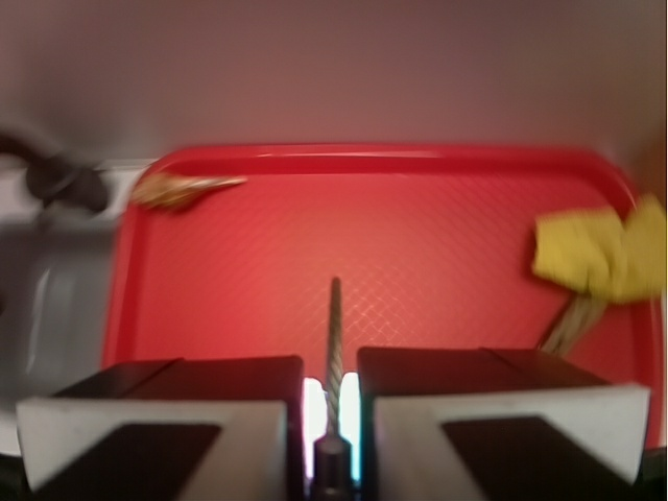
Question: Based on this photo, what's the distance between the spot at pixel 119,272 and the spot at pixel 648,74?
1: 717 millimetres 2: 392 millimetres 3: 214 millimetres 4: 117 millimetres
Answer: 2

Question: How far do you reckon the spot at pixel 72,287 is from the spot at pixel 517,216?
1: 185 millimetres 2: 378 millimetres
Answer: 2

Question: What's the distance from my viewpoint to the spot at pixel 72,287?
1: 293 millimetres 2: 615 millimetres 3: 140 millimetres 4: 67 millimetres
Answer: 1

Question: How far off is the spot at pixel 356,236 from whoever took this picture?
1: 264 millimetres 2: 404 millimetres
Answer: 1

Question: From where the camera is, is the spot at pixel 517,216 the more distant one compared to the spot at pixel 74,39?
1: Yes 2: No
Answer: 1

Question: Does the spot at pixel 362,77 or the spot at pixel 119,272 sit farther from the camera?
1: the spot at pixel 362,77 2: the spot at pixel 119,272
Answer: 2

